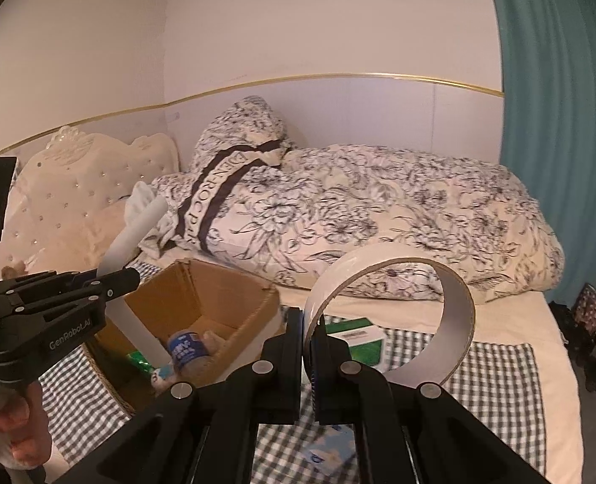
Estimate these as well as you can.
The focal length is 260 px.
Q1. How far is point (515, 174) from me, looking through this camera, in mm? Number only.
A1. 880

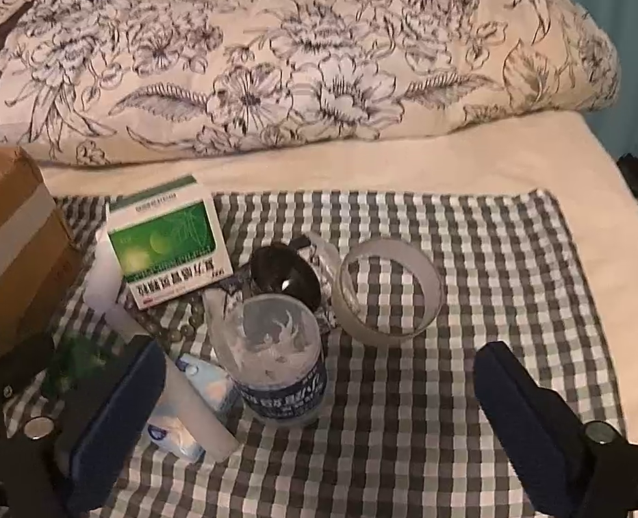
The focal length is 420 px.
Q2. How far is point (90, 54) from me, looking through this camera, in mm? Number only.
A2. 475

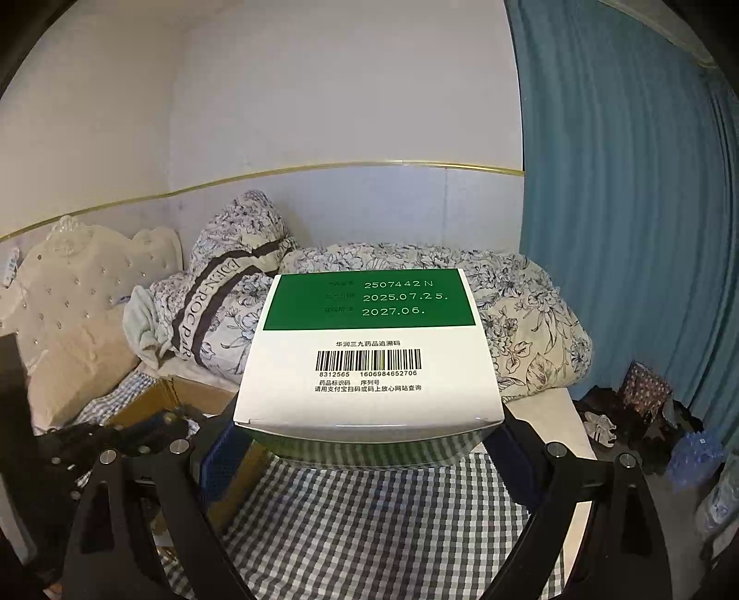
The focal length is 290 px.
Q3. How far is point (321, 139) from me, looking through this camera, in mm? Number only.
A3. 1131

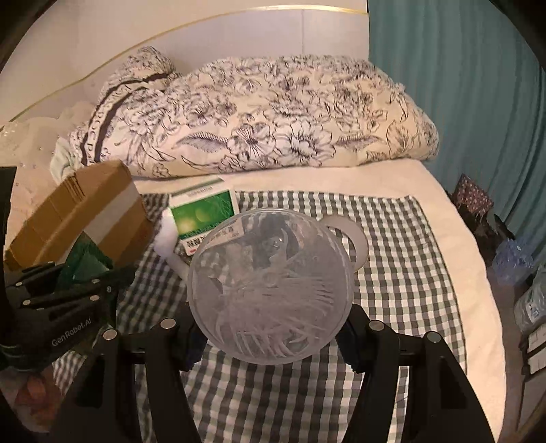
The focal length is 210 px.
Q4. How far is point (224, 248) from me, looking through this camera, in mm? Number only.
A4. 87

